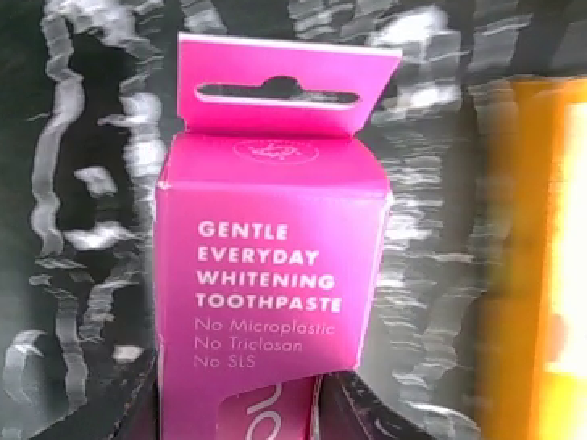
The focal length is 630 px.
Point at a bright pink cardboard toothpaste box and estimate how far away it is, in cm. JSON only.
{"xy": [274, 200], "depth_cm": 10.0}
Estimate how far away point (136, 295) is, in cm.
24.1
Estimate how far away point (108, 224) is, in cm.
23.0
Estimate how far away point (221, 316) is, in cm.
10.9
